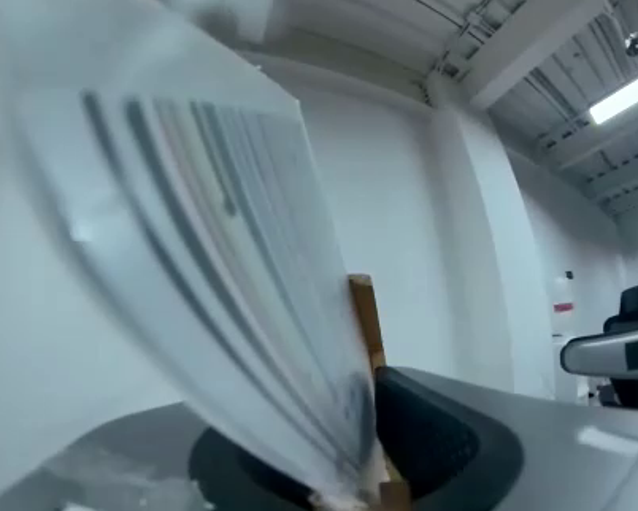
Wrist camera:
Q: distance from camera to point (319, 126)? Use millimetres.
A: 1183
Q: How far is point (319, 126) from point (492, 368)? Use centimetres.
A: 157.1
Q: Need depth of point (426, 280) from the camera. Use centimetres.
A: 113.8
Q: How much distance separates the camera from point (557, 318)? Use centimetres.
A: 117.4
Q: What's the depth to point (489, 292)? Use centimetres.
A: 105.9
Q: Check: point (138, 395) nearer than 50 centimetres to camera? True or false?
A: false
